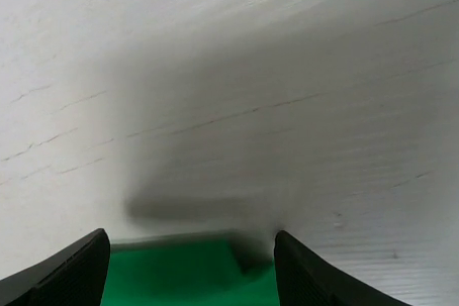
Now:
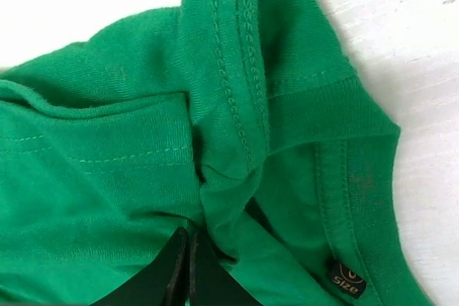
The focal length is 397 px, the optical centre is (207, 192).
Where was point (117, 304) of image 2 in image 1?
on the gripper
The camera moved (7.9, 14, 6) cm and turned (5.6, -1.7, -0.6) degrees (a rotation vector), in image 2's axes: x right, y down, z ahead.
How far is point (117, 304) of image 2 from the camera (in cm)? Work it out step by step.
In image 1: it moves with the camera, so can't triangulate
Estimated depth ≈ 7.9 cm
